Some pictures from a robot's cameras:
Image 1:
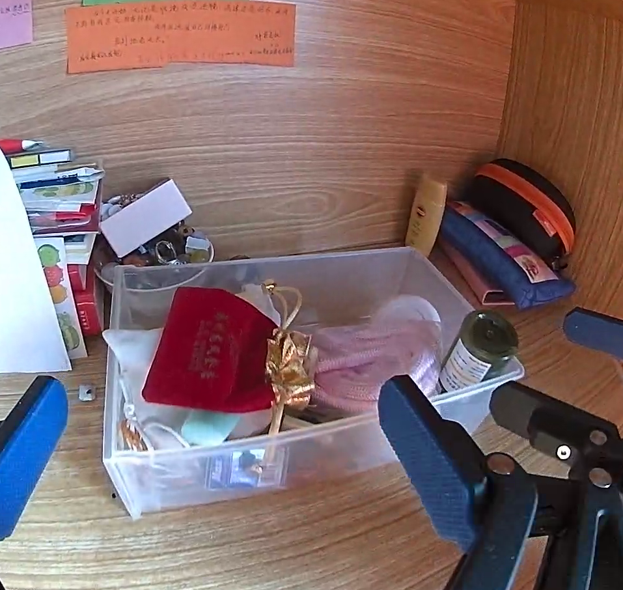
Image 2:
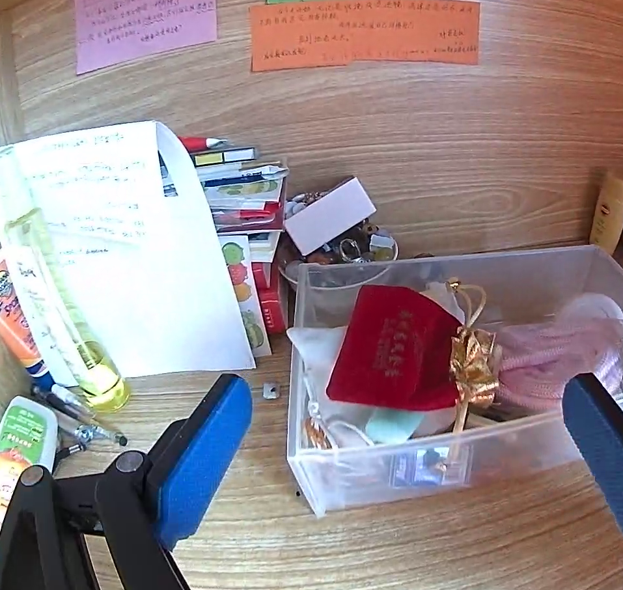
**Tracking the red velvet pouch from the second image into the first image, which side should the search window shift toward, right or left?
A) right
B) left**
B

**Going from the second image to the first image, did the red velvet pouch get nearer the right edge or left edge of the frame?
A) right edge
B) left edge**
B

